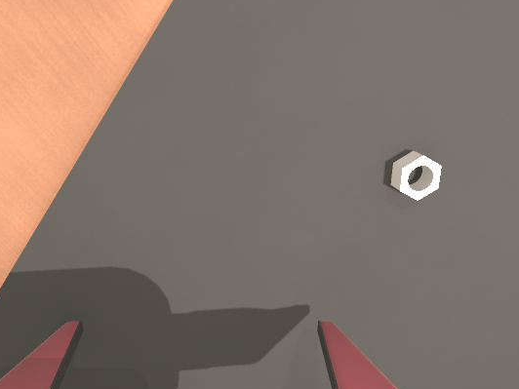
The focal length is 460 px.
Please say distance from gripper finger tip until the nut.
That's about 8.8 centimeters.
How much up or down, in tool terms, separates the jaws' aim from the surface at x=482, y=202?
That's 3.6 centimeters up, gripper frame.
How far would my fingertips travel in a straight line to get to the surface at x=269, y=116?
Close to 7.3 centimeters.
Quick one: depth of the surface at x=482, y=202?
15.9 centimeters or so.
